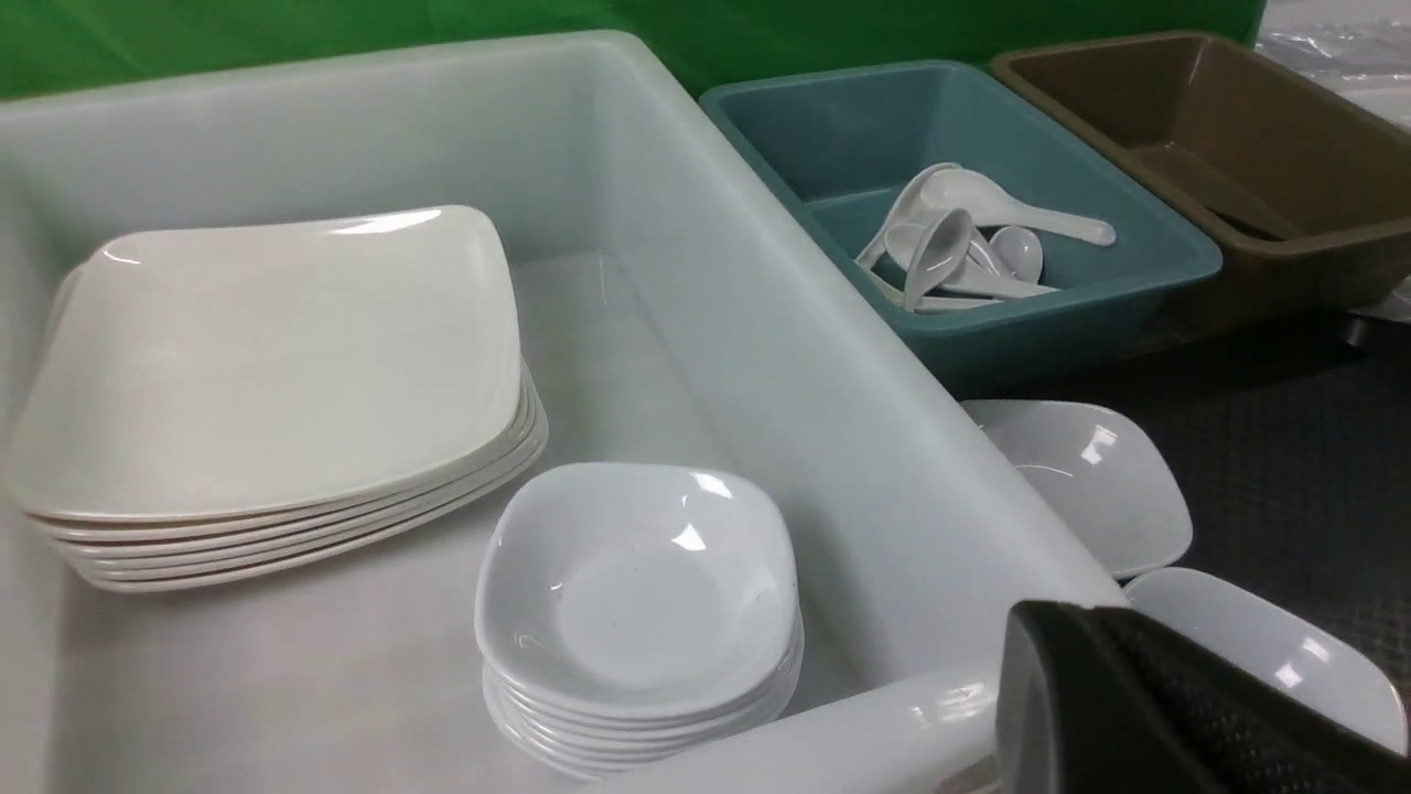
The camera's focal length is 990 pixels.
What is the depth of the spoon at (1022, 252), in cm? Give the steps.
Actual size ≈ 4.3 cm
Opposite edges: (1002, 229), (1041, 273)
Size in pixels = sqrt((1041 - 1002)^2 + (273 - 229)^2) = 59 px
Depth = focal length * actual size / size in pixels = 990 * 4.3 / 59 = 72.2 cm
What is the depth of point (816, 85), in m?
0.718
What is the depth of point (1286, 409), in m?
0.611
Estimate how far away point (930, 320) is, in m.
0.518
